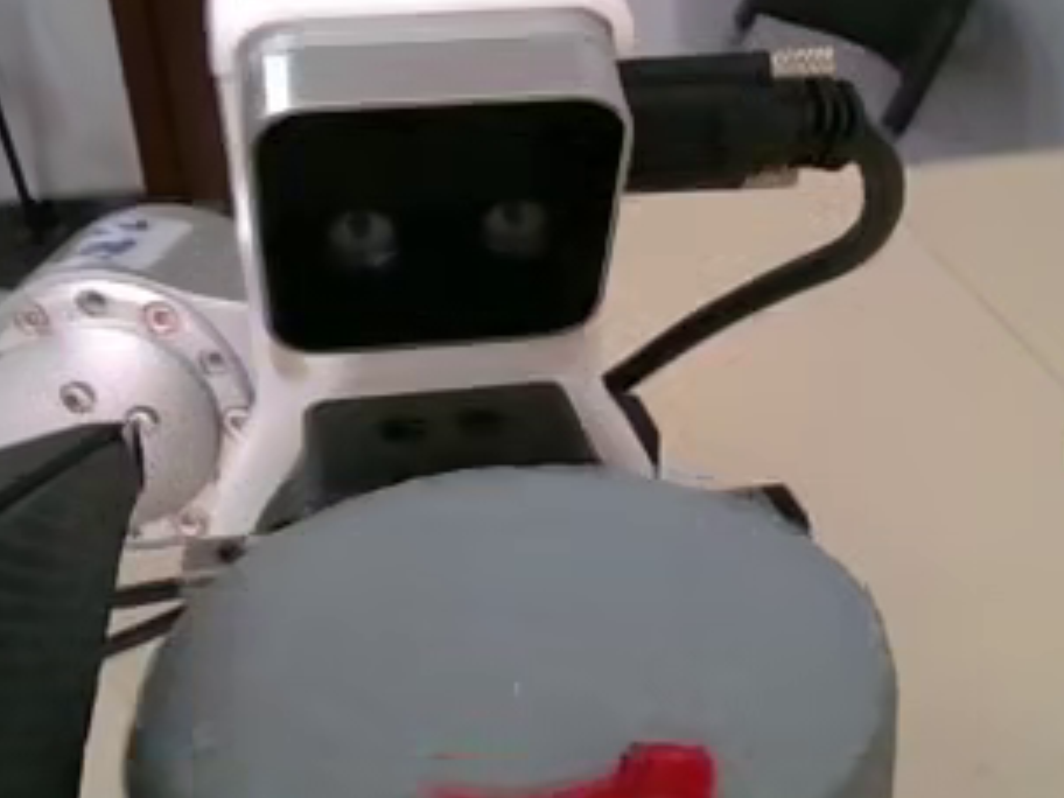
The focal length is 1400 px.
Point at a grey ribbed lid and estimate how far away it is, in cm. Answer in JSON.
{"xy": [495, 631], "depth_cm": 8.7}
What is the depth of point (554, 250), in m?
0.16
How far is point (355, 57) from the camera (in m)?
0.14
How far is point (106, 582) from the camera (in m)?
0.09
